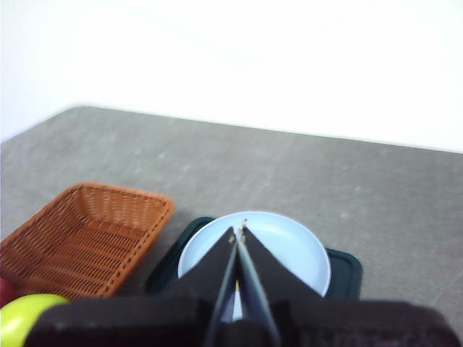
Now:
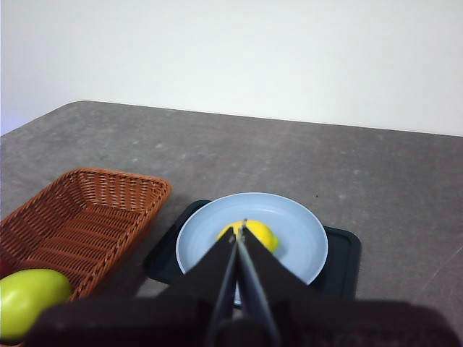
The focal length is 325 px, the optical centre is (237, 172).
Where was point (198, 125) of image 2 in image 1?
[200, 135]
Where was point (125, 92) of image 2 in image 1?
[127, 98]
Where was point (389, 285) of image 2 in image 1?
hidden
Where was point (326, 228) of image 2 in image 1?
[327, 249]
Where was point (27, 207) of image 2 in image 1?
[30, 225]
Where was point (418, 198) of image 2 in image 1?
[419, 219]
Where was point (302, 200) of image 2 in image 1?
[303, 219]
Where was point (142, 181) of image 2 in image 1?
[145, 199]
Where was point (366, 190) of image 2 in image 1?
[367, 209]
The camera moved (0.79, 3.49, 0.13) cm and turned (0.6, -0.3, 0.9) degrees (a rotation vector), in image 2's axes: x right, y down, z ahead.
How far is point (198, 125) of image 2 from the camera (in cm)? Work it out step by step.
Same point in image 1: (200, 135)
Lens distortion: small
With the camera's turn undone = (200, 135) rotated by (-0.6, 0.3, -0.9) degrees = (201, 139)
Parallax in y = 139 - 125 = 14 px
Pixels from centre = 139 - 172 = -33 px
Depth = (focal length * move down - pixels from centre * move ahead) / parallax = (325 * 3.49 - (-33) * 0.13) / 14 = (1134.25 - (-4.29)) / 14 = 1138.54 / 14 = 81.3 cm
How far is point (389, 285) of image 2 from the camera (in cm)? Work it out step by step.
Same point in image 1: hidden, so can't triangulate
Depth by eye ~ 39.7 cm
